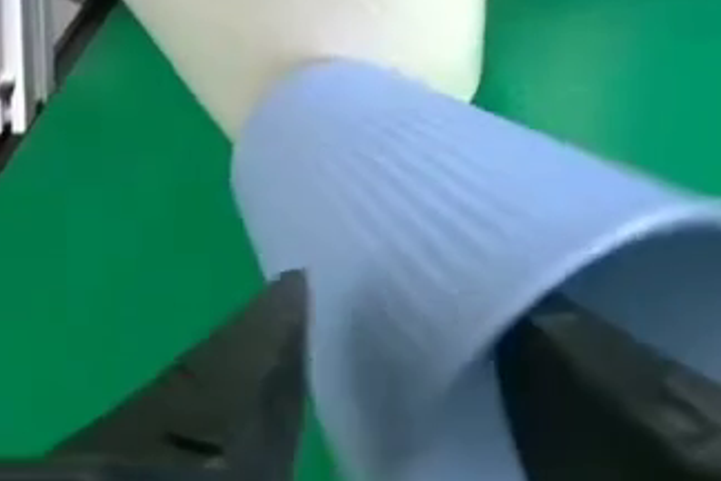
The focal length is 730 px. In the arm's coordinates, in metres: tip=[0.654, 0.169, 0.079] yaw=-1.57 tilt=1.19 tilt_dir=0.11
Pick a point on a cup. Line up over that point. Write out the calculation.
Cup: at (486, 257)
Spot straight below the gripper: (418, 313)
Error right in the image ~ 0.012 m
Error up in the image ~ -0.003 m
Image right, in the arm's axes = (cos(yaw), sin(yaw)) = (cos(-1.57), sin(-1.57)) = (0.001, -1.000)
Image up, in the arm's axes = (-sin(yaw), cos(yaw)) = (1.000, 0.001)
Move = error right * image right + error up * image up = 0.012 * (0.001, -1.000) + (-0.003) * (1.000, 0.001) = (-0.003, -0.012) m
Target = tip + move = (0.654, 0.169) + (-0.003, -0.012) = (0.651, 0.157) m
Distance to move = sqrt((-0.003)**2 + (-0.012)**2) = 0.012 m
Lined up before the move (within 0.02 m)? 0.012 < 0.02, so yes
